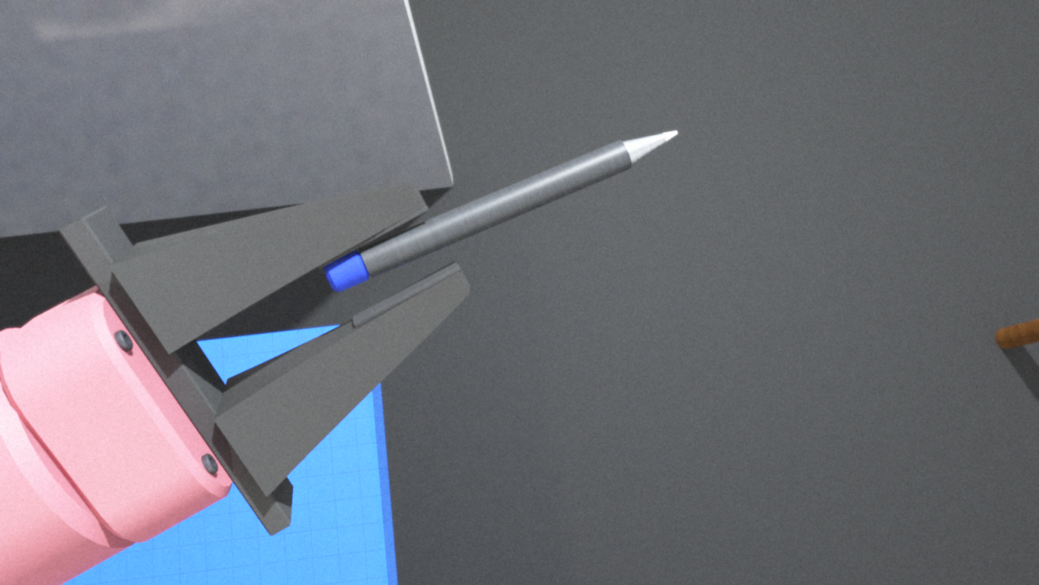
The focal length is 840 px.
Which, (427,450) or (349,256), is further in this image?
(427,450)

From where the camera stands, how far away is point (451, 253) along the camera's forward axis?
1.164 m

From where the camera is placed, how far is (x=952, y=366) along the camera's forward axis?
1131 mm

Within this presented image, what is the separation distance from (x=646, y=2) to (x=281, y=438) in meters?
1.155

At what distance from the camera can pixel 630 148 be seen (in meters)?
0.215

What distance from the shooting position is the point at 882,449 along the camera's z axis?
1111 mm

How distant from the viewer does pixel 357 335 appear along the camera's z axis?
20.7 centimetres

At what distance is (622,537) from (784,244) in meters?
0.455

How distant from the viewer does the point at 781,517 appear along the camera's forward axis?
1095mm

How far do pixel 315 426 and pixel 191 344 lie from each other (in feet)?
0.122

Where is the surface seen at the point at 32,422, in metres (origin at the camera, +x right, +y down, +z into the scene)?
(-0.102, 0.027, 0.177)

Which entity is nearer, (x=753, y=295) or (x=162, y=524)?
(x=162, y=524)

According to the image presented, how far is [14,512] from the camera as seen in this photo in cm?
17.5

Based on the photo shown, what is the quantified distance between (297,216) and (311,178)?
923mm

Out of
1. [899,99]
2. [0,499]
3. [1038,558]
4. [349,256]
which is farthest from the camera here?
[899,99]

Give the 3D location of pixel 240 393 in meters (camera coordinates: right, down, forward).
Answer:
(-0.067, 0.024, 0.204)

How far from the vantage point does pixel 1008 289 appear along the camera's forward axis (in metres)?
1.150

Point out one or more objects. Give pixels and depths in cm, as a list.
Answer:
- pen (489, 211): 20.9 cm
